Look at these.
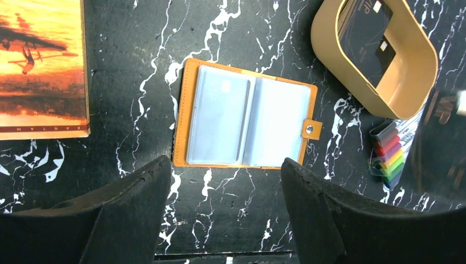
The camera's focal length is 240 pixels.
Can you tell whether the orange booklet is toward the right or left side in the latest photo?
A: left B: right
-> A
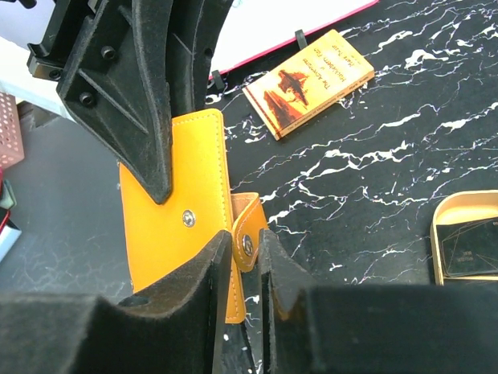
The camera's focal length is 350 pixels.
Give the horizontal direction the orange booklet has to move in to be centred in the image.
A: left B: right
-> A
